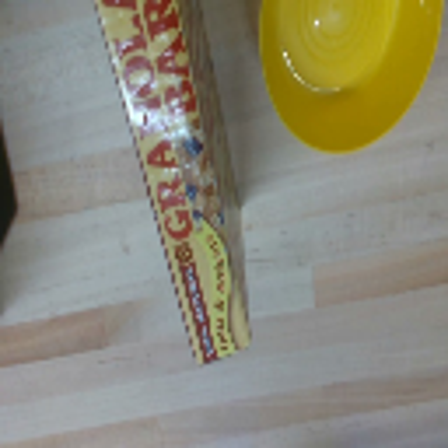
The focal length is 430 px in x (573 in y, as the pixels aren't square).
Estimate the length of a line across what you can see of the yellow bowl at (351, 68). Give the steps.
Physical size ≈ 10.4 cm
Opposite edges: (267, 77), (425, 77)
Size in the image = 425 − 267 = 158 px
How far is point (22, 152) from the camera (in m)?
0.332
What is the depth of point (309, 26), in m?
0.310
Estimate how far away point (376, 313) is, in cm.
38.2
